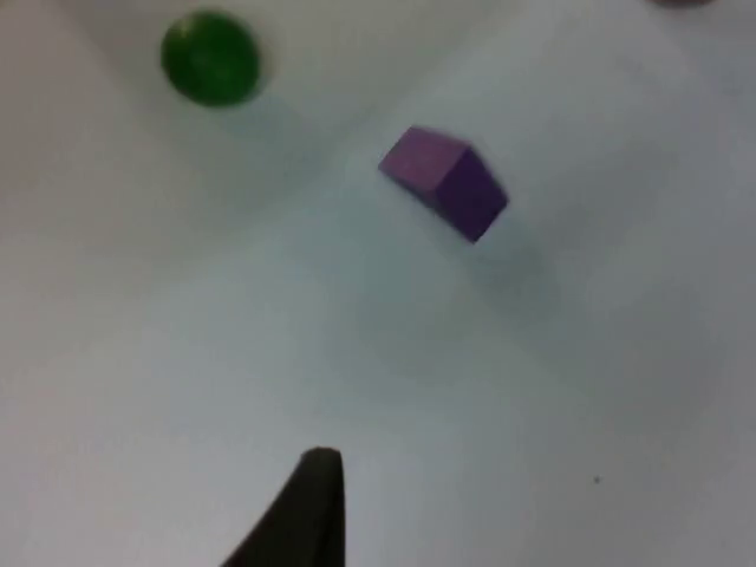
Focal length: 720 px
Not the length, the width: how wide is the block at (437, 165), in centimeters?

3.1 centimeters or so.

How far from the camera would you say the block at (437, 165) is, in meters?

Around 0.314 meters.

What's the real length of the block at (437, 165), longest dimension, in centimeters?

5.8 centimeters end to end.

